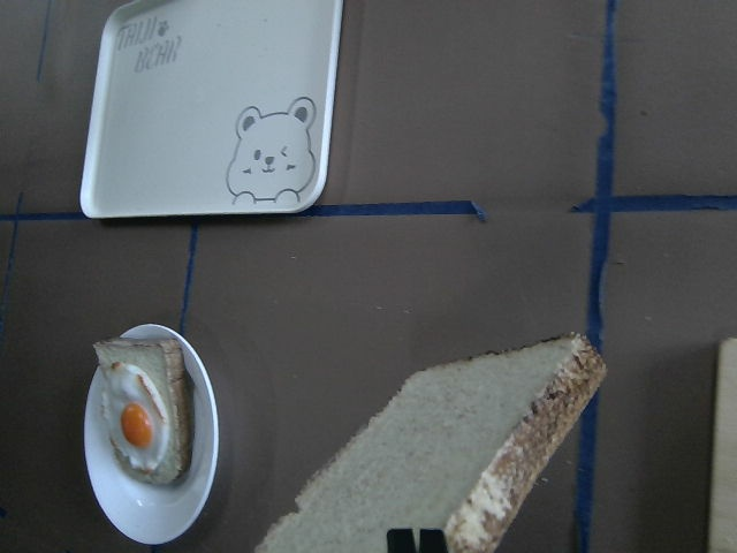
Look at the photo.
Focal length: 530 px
What's the z-distance of the spot at (320, 104) from the camera (centimetres)? Round it. Reply in plain English. Answer: 48 cm from the camera.
which is nearer, the spot at (103, 129) or the spot at (265, 206)
Reply in plain English. Answer: The spot at (265, 206).
The spot at (247, 134) from the spot at (144, 416), distance (centimetres)? Round it. Reply in plain English. Answer: Close to 29 cm.
how far apart the spot at (529, 96) and the spot at (506, 500)
(in centimetres) Round it. Reply in plain English. Answer: ~30 cm
Tell me the distance from the viewpoint to the spot at (144, 416). (in centimetres) Round it. Reply in plain English. Answer: The spot at (144, 416) sits about 49 cm away.
So how far is the spot at (265, 206) from the spot at (103, 129) (centimetres)? Round it. Reply in plain English. Answer: The distance is about 32 cm.
Which is nearer to the camera, would you say: the spot at (529, 96) or the spot at (247, 134)? Reply in plain English. Answer: The spot at (529, 96) is closer.
From the camera, how far is the spot at (506, 500) (centimetres)? Round it. Reply in plain English. Answer: Close to 16 cm.
